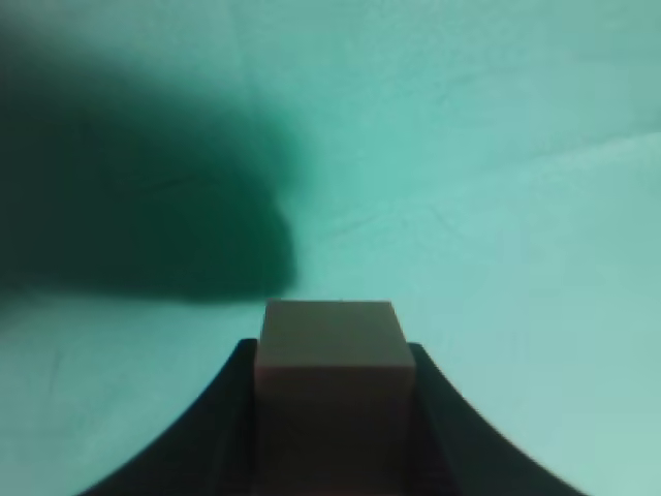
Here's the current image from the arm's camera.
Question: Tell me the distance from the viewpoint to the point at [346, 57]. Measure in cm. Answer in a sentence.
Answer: It's 15.5 centimeters away.

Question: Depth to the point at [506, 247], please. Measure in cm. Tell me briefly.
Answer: 17.1 centimeters, roughly.

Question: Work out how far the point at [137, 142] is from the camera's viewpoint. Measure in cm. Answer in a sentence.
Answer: It's roughly 14.9 centimeters from the lens.

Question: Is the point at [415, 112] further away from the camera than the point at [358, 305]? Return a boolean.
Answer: true

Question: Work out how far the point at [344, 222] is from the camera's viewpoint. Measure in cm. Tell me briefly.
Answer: 16.1 centimeters.

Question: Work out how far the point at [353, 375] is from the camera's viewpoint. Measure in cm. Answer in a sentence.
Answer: The point at [353, 375] sits about 9.3 centimeters away.

